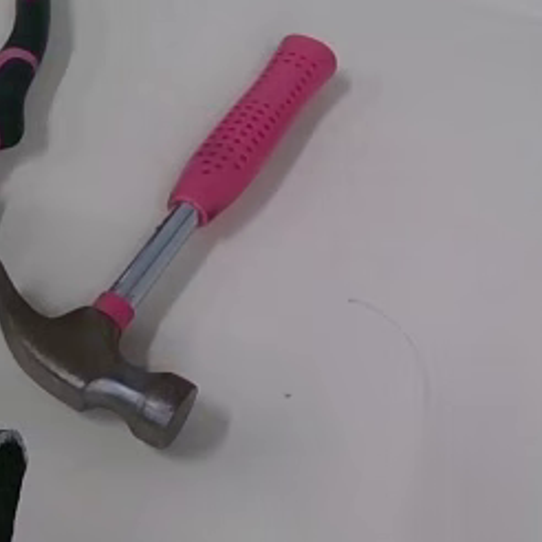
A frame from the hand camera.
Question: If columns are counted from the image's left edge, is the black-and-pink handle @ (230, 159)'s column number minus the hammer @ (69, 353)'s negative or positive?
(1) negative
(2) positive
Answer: (2)

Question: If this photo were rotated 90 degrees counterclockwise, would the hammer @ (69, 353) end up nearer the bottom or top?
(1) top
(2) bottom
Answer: (2)

